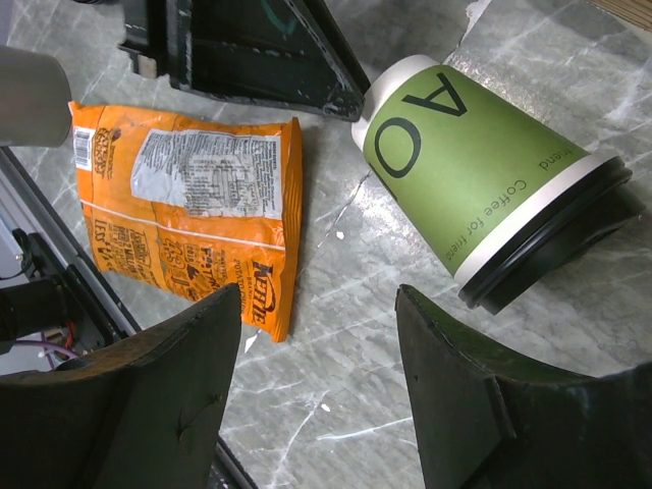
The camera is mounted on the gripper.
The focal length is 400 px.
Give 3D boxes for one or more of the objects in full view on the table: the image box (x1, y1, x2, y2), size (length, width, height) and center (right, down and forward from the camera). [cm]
green coffee cup: [351, 55, 643, 314]; [11.6, 6.9, 9.3]; [7.1, -3.9, 19.0] cm

